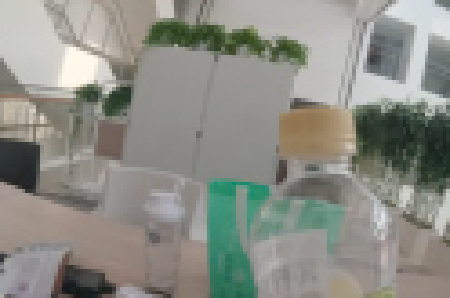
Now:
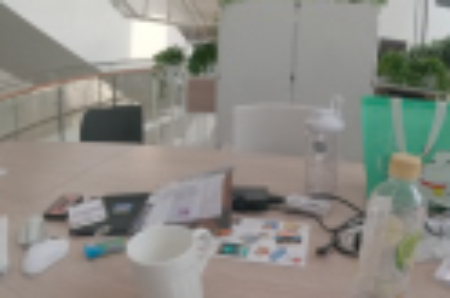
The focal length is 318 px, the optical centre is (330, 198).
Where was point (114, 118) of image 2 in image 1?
[17, 153]
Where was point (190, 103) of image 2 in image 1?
[99, 146]
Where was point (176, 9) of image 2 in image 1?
[111, 41]
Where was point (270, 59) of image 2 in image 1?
[180, 112]
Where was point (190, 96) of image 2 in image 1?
[100, 138]
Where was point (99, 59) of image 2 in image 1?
[31, 81]
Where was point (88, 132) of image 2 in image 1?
out of view
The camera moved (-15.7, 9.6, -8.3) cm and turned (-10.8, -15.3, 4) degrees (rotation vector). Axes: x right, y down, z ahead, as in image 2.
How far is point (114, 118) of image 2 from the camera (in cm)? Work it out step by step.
In image 1: (17, 153)
Lens distortion: too large to triangulate
Depth ≈ 140.7 cm
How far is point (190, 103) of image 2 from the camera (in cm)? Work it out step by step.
In image 1: (99, 146)
Lens distortion: too large to triangulate
Depth ≈ 304.8 cm
